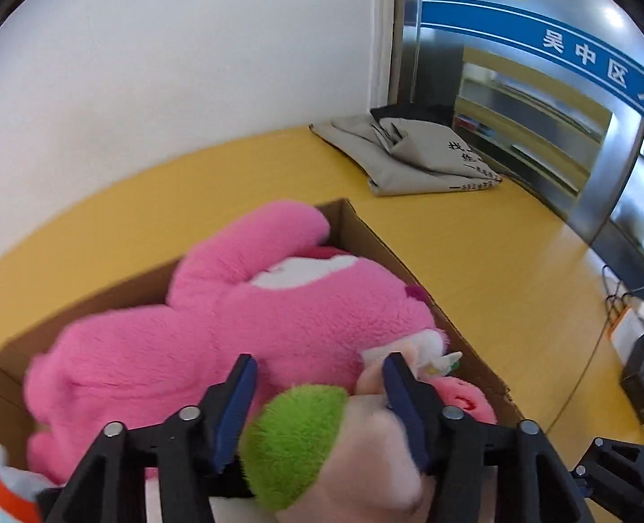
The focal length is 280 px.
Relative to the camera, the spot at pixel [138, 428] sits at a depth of 6.2 cm.
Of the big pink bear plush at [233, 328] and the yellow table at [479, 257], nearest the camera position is the big pink bear plush.
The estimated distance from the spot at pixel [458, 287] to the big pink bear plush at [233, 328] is 26.5 cm.
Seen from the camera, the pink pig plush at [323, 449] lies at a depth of 7.5 cm.
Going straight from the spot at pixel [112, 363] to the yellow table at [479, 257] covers 40.4 cm.
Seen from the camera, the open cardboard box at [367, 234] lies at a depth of 22.9 cm.
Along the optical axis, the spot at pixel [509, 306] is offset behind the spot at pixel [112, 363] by 16.8 cm.
